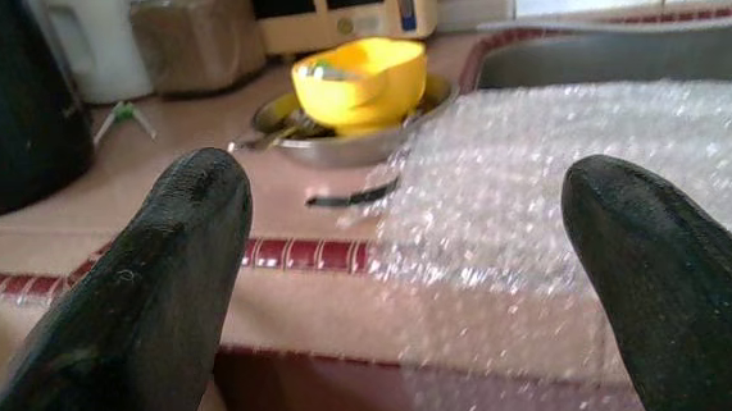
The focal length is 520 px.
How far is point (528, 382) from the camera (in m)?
0.264
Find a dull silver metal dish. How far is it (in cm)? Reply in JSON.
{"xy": [331, 150], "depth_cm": 36.4}
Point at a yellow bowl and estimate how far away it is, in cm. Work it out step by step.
Pixel: (368, 104)
Opposite edges: (300, 102), (425, 71)
Span in the image = sqrt((425 - 300)^2 + (102 - 71)^2) = 129 px
True span ≈ 10.1 cm
Distance from the camera = focal length * true span / span in the image = 520 * 10.1 / 129 = 40.7 cm
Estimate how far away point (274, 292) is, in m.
0.305
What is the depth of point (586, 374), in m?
0.251
